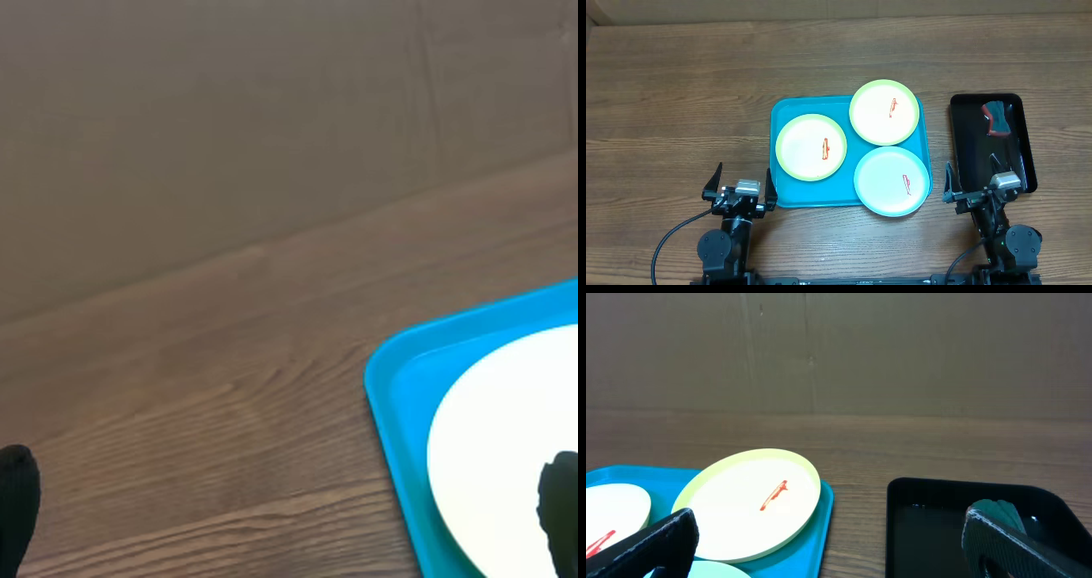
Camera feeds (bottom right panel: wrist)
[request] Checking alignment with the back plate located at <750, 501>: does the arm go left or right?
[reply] Easy: left.
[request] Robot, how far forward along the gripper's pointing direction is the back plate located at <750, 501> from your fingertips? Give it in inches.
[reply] 8.7 inches more.
